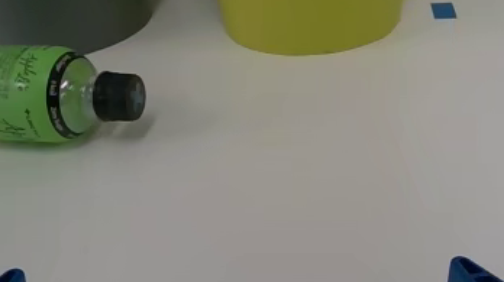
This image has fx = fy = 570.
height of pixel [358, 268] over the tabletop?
Its height is 0.0 centimetres.
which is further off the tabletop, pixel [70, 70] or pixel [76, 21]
Pixel [70, 70] is higher.
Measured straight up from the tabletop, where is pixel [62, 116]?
Its height is 3.0 centimetres.
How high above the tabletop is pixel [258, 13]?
It's 3.5 centimetres up.
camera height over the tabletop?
The camera is at 20.0 centimetres.
